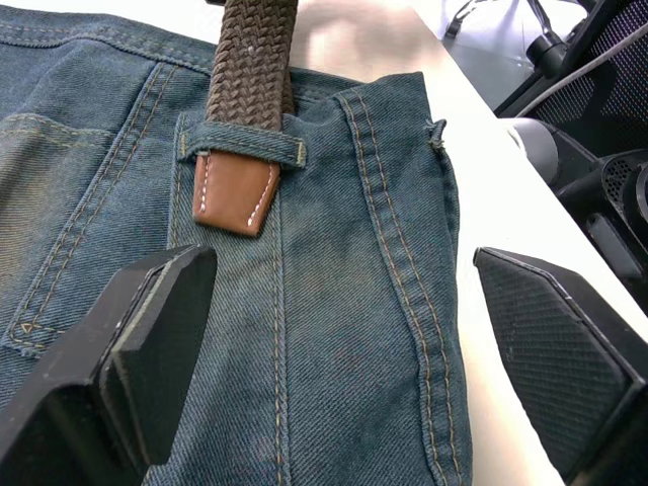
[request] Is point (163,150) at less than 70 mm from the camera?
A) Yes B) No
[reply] B
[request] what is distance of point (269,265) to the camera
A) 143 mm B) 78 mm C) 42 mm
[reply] A
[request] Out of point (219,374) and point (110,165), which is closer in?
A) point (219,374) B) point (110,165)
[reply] A
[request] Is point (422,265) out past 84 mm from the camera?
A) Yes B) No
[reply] A
